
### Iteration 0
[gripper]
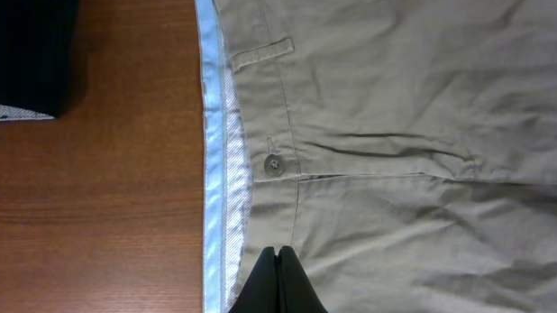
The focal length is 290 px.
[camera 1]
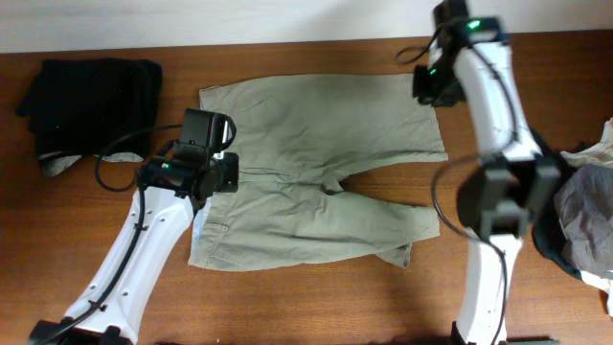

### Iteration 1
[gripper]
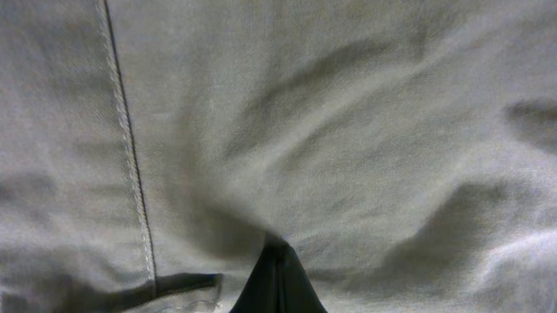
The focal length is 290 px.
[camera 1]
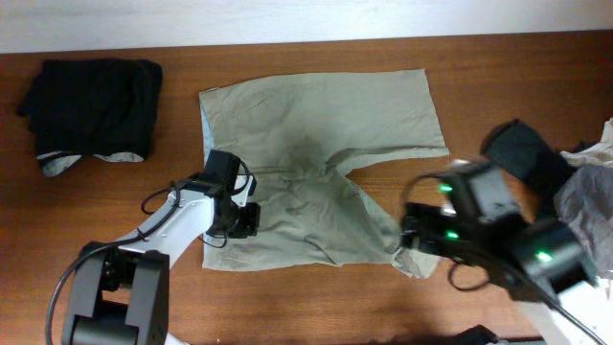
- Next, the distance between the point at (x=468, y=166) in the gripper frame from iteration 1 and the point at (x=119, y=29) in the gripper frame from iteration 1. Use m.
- ~0.105 m.
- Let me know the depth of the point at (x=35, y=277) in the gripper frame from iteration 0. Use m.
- ~0.253 m.
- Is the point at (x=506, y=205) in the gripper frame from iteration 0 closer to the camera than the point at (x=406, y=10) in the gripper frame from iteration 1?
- No.
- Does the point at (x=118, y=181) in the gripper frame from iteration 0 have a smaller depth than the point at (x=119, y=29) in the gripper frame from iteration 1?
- No.
